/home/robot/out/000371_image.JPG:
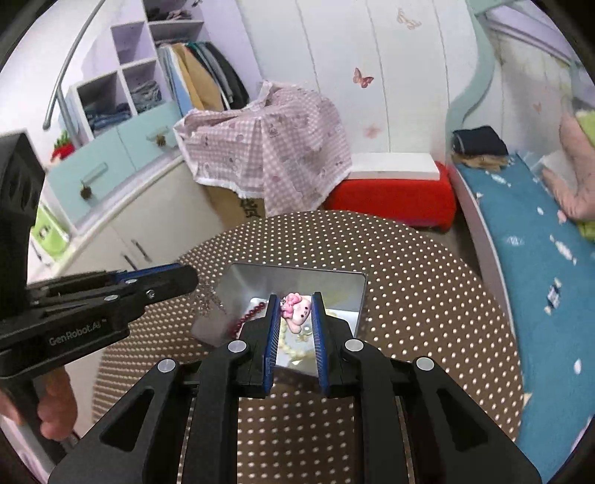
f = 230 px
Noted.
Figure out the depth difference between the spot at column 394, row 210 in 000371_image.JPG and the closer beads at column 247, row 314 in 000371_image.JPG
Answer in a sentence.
With the beads at column 247, row 314 in 000371_image.JPG set to zero depth, the spot at column 394, row 210 in 000371_image.JPG sits at 0.925 m.

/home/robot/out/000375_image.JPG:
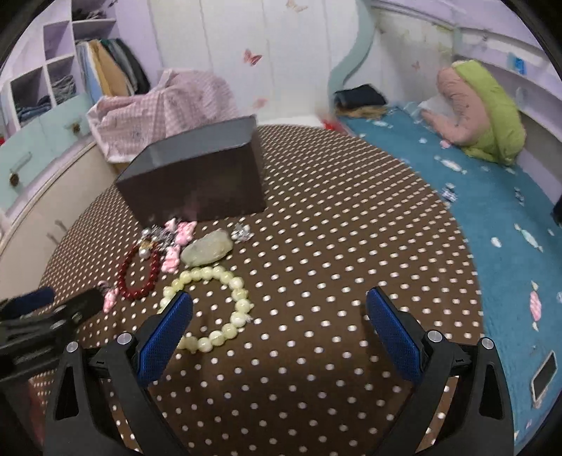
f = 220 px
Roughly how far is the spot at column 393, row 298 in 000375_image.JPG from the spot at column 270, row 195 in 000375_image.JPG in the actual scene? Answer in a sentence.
Going straight from the spot at column 393, row 298 in 000375_image.JPG to the spot at column 270, row 195 in 000375_image.JPG covers 0.150 m.

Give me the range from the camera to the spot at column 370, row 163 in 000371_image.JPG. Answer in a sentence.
The spot at column 370, row 163 in 000371_image.JPG lies at roughly 1.239 m from the camera.

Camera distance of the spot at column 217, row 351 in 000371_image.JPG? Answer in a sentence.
In camera coordinates, the spot at column 217, row 351 in 000371_image.JPG has a depth of 0.075 m.

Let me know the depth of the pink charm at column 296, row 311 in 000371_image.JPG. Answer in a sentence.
The estimated depth of the pink charm at column 296, row 311 in 000371_image.JPG from the camera is 0.128 m.

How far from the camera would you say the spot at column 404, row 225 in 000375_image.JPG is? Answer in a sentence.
The depth at the spot at column 404, row 225 in 000375_image.JPG is 0.161 m.

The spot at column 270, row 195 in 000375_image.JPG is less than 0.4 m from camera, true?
Yes

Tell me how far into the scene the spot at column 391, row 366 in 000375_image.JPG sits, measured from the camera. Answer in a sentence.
The spot at column 391, row 366 in 000375_image.JPG has a depth from the camera of 0.092 m.

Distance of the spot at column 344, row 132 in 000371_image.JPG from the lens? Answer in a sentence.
From the look of it, the spot at column 344, row 132 in 000371_image.JPG is 1.216 m from the camera.

